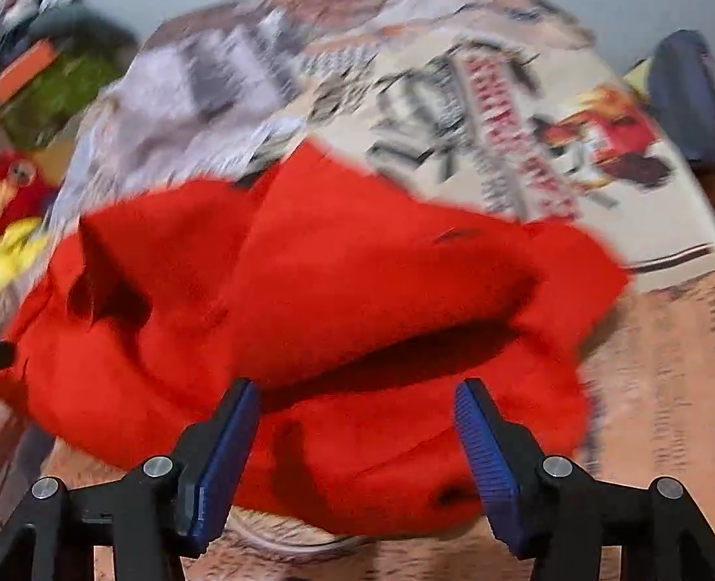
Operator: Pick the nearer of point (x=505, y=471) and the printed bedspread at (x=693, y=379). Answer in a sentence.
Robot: Between point (x=505, y=471) and the printed bedspread at (x=693, y=379), the one that comes first in depth is point (x=505, y=471).
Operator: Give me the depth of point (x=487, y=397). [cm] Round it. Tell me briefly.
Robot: Measured from the camera, point (x=487, y=397) is 10 centimetres away.
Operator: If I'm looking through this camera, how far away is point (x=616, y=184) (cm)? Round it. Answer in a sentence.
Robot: The estimated depth of point (x=616, y=184) from the camera is 31 centimetres.
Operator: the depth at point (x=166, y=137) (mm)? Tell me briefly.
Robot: Point (x=166, y=137) sits 482 millimetres from the camera.
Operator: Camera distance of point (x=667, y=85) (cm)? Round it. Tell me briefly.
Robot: Point (x=667, y=85) lies at roughly 86 centimetres from the camera.
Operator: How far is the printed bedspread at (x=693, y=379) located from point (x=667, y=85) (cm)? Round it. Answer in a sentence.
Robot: The real-world distance between the printed bedspread at (x=693, y=379) and point (x=667, y=85) is approximately 124 centimetres.
